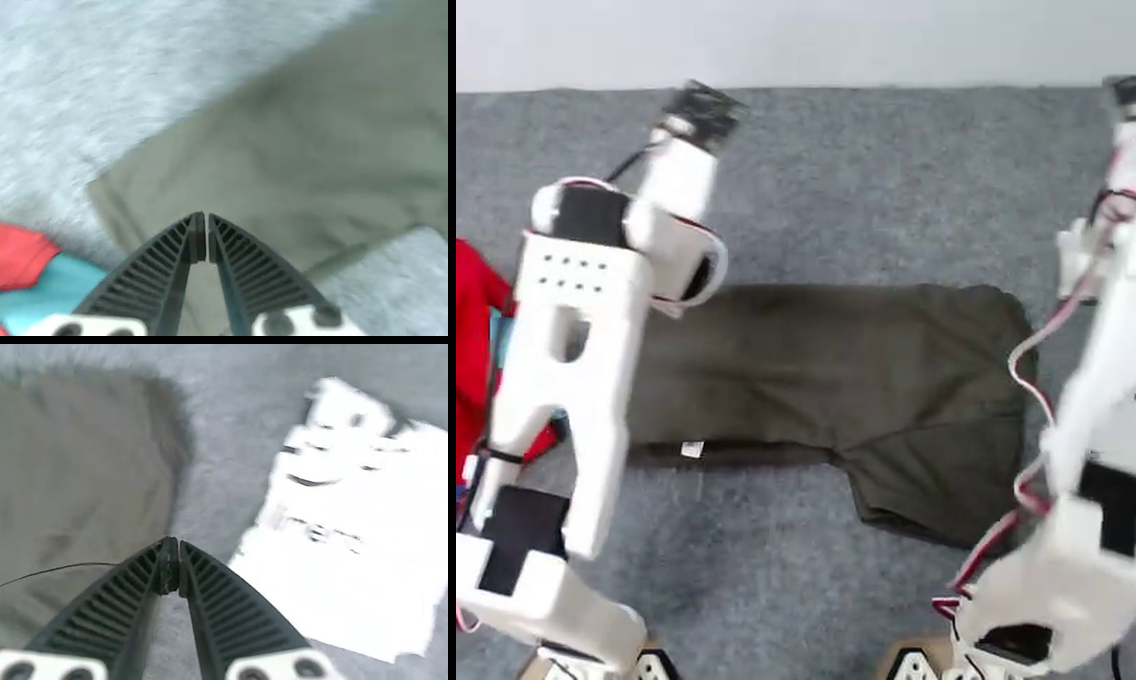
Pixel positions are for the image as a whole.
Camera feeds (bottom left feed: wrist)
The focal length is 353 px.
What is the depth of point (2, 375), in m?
0.232
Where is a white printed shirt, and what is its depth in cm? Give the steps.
Pixel: (353, 538)
Endpoints: (313, 639), (409, 419)
Apparent size = sqrt((409 - 313)**2 + (639 - 419)**2) = 240 px
Real size ~ 16.4 cm
Distance from the camera = focal length * real size / apparent size = 353 * 16.4 / 240 = 24.1 cm
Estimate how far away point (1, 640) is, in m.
0.264
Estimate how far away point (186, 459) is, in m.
0.252
